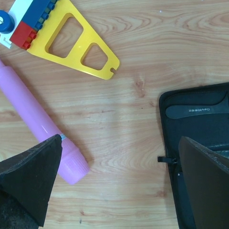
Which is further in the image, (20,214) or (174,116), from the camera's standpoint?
(174,116)

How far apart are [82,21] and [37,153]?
244 mm

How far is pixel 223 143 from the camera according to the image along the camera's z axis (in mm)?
297

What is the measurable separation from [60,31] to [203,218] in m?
0.314

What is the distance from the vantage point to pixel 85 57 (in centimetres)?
32.1

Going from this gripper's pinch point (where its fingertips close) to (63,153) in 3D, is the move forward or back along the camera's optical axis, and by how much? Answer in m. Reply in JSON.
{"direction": "forward", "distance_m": 0.141}

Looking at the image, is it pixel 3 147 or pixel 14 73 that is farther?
pixel 3 147

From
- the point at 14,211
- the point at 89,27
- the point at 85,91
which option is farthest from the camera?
the point at 85,91

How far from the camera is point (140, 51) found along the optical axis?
312 millimetres

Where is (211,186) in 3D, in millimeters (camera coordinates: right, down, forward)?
(46, 34, 95)

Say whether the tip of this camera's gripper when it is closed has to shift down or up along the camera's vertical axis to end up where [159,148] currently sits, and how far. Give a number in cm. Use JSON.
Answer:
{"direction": "down", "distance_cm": 3.5}

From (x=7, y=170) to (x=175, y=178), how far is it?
10.49 inches

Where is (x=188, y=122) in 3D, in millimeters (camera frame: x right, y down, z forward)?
(110, 12, 301)

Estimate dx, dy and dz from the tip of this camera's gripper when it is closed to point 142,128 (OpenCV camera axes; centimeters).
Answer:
(3.9, 0.3, 16.8)

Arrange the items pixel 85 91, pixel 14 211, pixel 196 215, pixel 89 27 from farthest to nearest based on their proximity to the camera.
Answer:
1. pixel 85 91
2. pixel 89 27
3. pixel 196 215
4. pixel 14 211

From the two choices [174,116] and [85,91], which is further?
[85,91]

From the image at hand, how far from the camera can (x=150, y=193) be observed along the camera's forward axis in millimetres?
320

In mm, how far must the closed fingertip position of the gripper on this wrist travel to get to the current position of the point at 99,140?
180

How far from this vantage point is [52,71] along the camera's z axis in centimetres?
32.9

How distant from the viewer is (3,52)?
33.6 centimetres

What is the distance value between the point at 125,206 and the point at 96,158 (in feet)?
0.295

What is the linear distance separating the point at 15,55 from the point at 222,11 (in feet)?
1.065

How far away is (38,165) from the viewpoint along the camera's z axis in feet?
0.353

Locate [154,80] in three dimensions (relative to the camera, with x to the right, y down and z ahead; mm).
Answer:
(61, -52, 312)

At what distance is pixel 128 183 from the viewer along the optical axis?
12.74 inches

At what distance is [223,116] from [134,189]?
0.573ft

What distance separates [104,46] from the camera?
0.981 ft
